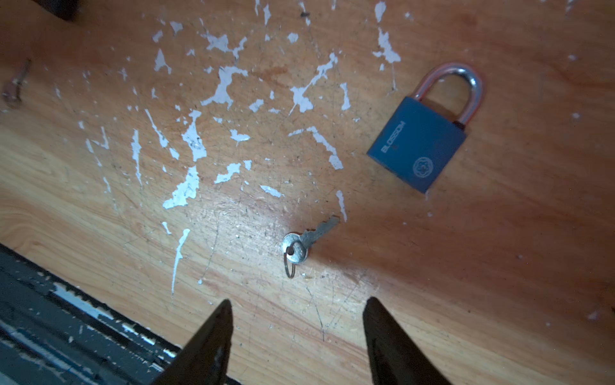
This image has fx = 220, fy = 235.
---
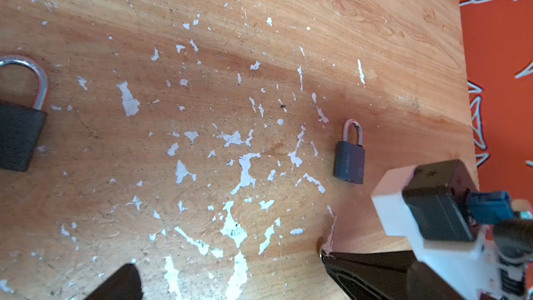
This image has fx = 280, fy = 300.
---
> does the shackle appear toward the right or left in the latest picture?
left
